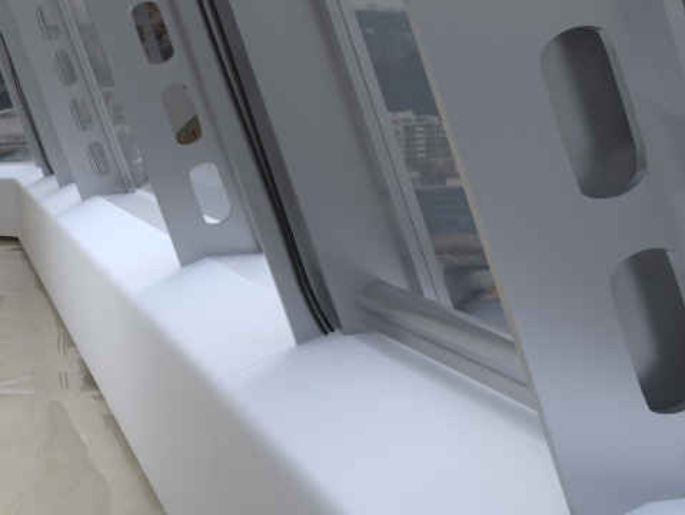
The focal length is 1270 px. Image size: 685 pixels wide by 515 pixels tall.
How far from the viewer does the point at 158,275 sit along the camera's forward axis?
444 cm

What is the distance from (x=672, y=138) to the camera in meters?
1.66

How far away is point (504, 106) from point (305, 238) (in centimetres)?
139

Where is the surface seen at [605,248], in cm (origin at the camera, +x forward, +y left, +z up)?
(165, -33, 1)

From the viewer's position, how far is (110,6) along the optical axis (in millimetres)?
4239

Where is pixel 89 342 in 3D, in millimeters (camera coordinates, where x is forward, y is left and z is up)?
(5746, 1159, -392)

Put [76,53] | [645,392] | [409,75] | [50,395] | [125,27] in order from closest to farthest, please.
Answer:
[645,392] < [409,75] < [125,27] < [50,395] < [76,53]

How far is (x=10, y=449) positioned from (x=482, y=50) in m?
3.63

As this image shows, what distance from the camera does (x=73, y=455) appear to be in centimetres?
465

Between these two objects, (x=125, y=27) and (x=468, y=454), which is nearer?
(x=468, y=454)

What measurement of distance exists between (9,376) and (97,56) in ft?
6.30

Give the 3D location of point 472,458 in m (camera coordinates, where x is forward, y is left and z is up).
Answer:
(2.02, -0.20, -0.31)

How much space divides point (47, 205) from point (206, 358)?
17.7 ft

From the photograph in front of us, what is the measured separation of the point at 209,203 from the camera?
17.3 feet

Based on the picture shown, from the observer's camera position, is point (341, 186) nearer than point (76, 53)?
Yes

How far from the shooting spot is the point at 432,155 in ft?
8.46

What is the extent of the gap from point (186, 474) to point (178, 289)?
859 mm

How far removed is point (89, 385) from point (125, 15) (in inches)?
84.1

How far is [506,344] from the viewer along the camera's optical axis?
2.21 m

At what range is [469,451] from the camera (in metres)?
2.05

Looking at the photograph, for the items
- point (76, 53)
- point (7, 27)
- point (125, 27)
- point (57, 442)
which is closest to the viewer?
point (125, 27)

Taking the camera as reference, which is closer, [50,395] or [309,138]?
[309,138]

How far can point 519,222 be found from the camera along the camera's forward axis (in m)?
1.61
